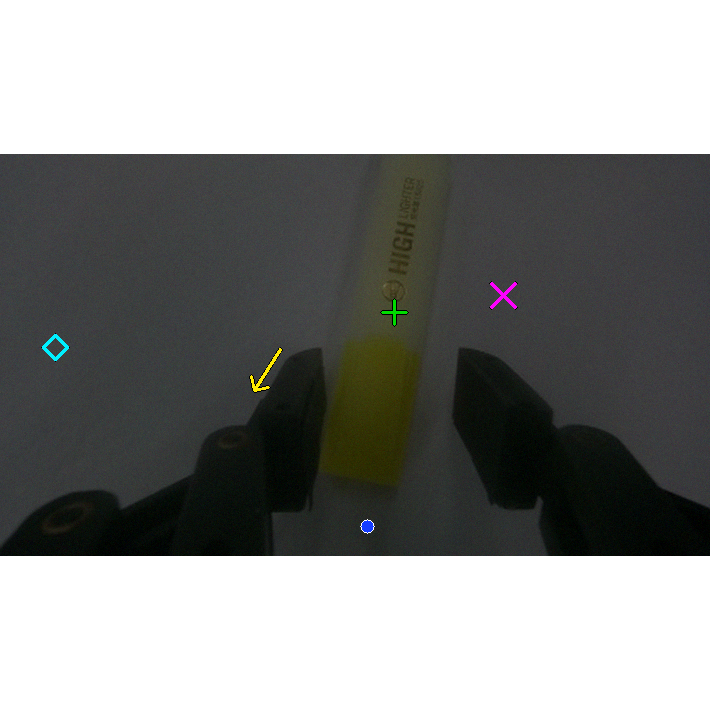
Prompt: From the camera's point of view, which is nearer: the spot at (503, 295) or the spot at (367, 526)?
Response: Should be the spot at (367, 526).

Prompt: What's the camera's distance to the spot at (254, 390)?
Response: The depth is 121 millimeters.

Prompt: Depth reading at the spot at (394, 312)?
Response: Around 122 millimeters.

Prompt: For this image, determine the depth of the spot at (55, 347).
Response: It's about 120 millimeters away.

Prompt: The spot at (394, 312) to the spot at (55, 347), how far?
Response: Around 113 millimeters, point to point.

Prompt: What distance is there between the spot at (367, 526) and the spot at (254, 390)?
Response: approx 56 millimeters

